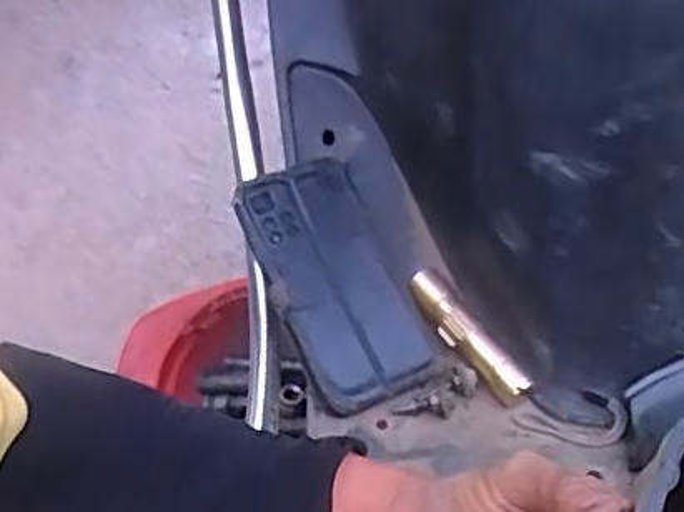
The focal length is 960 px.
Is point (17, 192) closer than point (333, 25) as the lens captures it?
No

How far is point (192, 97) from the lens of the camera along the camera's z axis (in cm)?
136.9

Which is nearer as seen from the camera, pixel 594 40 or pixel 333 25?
pixel 594 40

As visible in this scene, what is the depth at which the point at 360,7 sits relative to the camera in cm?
60.8

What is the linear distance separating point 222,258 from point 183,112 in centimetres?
30.8

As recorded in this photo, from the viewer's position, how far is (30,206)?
126.8 centimetres

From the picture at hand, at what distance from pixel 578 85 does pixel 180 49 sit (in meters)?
1.069

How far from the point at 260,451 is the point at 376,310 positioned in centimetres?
18.1

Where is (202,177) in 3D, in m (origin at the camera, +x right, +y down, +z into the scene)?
(-0.182, -0.103, 1.255)

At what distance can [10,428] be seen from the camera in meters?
0.412

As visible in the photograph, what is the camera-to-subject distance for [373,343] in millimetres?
599

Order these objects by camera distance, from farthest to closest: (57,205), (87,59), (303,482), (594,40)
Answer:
(87,59) > (57,205) > (594,40) > (303,482)

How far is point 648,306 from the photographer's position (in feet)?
1.858

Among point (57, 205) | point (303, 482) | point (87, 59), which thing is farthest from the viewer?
point (87, 59)

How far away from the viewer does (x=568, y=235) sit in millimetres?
556

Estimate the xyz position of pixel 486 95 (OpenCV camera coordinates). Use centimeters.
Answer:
(8.2, -9.1, 54.5)

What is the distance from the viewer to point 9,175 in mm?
1309

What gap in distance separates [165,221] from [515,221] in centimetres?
71.3

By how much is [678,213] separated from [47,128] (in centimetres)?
103.2

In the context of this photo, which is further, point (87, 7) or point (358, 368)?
point (87, 7)

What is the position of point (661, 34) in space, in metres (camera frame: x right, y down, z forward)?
(0.165, -0.115, 0.498)

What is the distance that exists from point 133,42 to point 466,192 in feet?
3.451

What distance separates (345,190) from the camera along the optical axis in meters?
0.630
